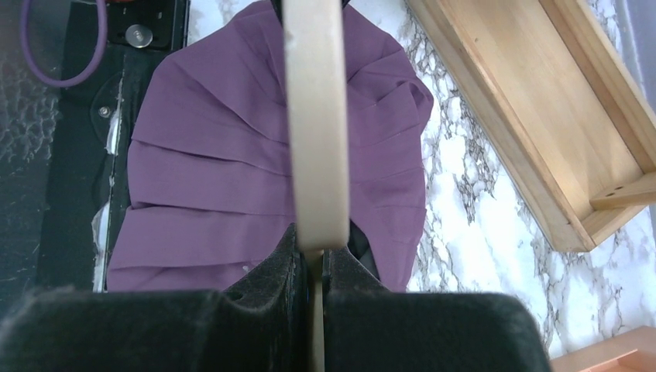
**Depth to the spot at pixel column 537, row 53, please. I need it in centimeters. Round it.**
around 53 cm

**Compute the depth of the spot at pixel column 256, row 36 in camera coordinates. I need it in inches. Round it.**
around 16 in

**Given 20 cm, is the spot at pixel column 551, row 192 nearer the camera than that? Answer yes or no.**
no

